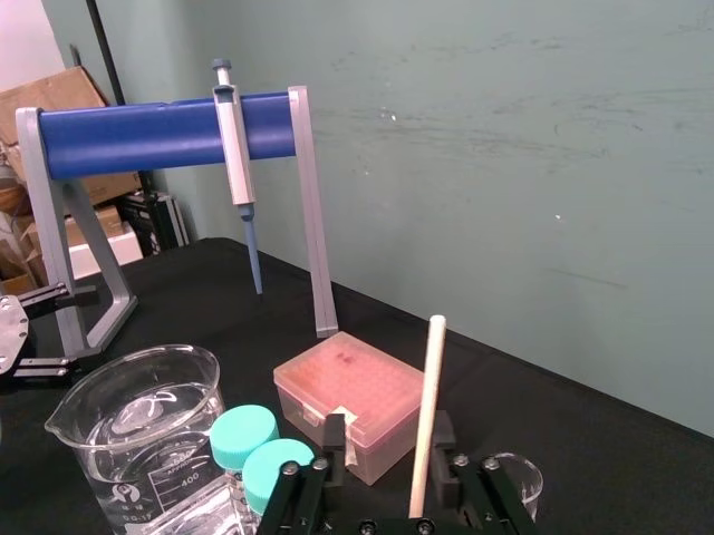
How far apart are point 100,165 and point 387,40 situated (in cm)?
52.8

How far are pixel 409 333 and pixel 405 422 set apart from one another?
188 millimetres

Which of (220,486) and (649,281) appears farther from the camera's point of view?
(649,281)

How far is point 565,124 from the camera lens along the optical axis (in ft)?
1.973

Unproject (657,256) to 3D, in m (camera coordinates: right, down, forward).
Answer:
(0.392, -0.023, 0.576)

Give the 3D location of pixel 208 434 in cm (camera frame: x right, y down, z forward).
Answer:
(-9.1, 9.4, 25.8)

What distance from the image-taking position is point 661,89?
0.512 m

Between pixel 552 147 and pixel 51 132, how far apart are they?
2.031 feet

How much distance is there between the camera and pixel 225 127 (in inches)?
17.42

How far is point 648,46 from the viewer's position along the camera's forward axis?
506 mm

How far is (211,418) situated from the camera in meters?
0.265

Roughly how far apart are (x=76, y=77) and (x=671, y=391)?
74.74 inches

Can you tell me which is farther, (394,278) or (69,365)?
(394,278)

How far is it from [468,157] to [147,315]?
549 mm

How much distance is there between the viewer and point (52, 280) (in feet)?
1.519

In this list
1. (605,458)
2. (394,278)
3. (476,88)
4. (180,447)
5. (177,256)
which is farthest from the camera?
(394,278)

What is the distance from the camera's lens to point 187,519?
10.01 inches

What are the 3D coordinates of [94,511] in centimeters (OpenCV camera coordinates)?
(-20.3, 18.0, 33.1)

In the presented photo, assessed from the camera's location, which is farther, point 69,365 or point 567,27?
point 567,27

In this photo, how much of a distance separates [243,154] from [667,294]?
1.862ft

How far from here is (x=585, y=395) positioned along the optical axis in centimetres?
40.1

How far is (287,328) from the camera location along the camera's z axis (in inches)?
21.61

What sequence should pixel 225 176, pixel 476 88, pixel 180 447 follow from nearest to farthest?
pixel 180 447, pixel 476 88, pixel 225 176
